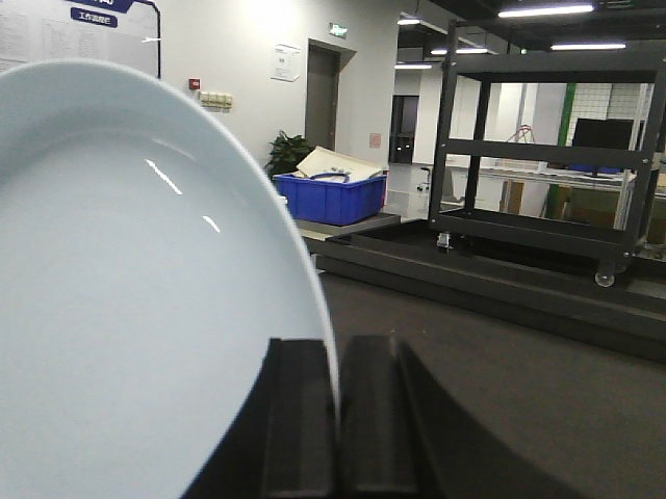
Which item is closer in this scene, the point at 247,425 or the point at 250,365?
the point at 247,425

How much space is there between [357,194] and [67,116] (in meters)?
1.740

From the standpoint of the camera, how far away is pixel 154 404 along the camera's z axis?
15.8 cm

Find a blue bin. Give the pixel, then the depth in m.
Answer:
[330,198], 1.844 m

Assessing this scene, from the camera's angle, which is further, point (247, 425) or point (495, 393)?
point (495, 393)

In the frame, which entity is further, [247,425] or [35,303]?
[35,303]

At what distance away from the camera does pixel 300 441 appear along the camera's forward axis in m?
0.080

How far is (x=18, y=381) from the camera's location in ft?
0.536

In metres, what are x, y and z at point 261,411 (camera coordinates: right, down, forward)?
(-0.012, 0.030, 0.086)

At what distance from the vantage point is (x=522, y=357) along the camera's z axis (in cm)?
88.6

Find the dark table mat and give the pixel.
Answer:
[520,415]

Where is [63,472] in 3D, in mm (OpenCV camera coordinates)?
(-80, 72, 155)

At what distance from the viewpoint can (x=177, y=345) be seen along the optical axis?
6.33 inches

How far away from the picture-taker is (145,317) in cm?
16.3

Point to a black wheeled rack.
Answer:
(542,222)

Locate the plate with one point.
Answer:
(136,312)

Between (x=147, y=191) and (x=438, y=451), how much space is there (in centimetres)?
13.1

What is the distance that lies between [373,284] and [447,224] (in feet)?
2.124

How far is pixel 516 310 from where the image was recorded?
1.022 metres

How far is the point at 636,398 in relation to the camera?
2.509ft

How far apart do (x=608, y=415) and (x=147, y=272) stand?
2.464 feet
